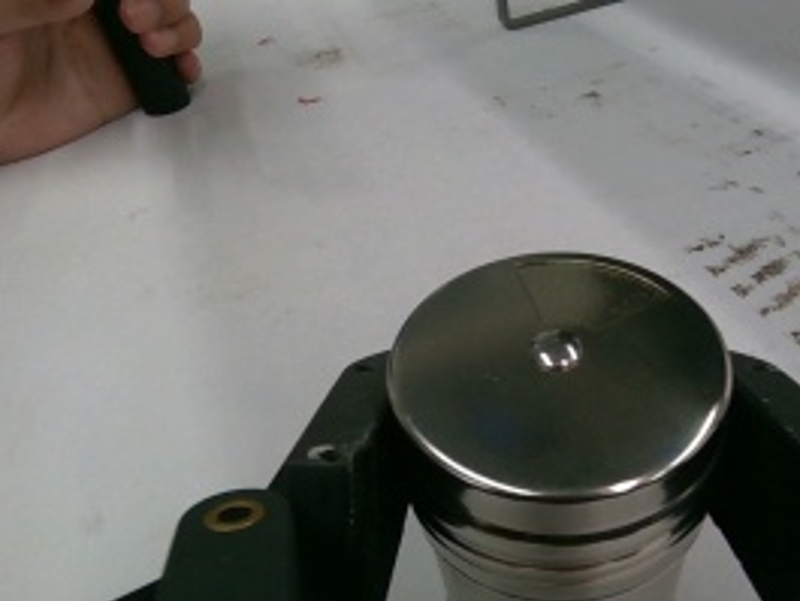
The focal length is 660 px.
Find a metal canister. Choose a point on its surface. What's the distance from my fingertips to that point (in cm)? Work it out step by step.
Where the fingertips would meet: at (546, 399), depth ≈ 11.2 cm
Metal canister: at (560, 363), depth ≈ 8.2 cm
Ahead = object depth − fingertip depth = 8.2 − 11.2 = -3.0 cm
Right of the fingertips ≈ -0.1 cm
Down from the fingertips ≈ -0.6 cm
Total distance = √(ahead² + right² + down²) = √((-3.0)² + (-0.1)² + (-0.6)²) = 3.1 cm
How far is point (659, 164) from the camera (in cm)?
25.1
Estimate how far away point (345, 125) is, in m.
0.298
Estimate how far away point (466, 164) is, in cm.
26.4
